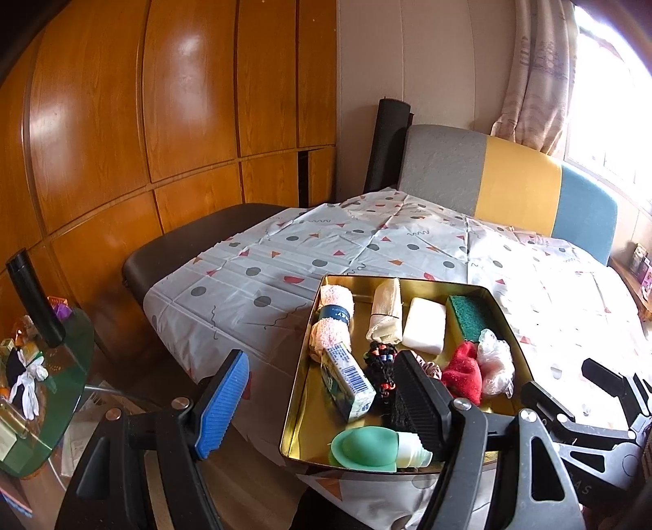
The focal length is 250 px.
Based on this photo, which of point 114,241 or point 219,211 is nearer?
point 114,241

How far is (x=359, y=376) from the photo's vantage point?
0.230 meters

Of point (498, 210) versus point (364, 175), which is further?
point (364, 175)

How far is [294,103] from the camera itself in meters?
0.983

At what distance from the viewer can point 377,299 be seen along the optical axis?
363 millimetres

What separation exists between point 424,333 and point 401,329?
0.032 metres

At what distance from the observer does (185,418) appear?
67 mm

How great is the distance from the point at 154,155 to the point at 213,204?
1.044ft

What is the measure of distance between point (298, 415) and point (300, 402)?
1.8 centimetres

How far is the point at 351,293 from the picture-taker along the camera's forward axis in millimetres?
368

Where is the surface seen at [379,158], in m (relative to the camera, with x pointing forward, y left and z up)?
(1.122, -0.298, 0.633)

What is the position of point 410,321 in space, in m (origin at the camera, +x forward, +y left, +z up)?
(0.330, -0.125, -0.051)

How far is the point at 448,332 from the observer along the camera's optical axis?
1.076 ft

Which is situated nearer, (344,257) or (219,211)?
(344,257)

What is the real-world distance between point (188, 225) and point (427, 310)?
2.475ft

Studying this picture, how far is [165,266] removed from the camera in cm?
52.4

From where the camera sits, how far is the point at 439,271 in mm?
479

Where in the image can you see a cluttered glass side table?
(73, 360)

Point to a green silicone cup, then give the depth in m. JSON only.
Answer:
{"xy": [367, 447], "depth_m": 0.181}
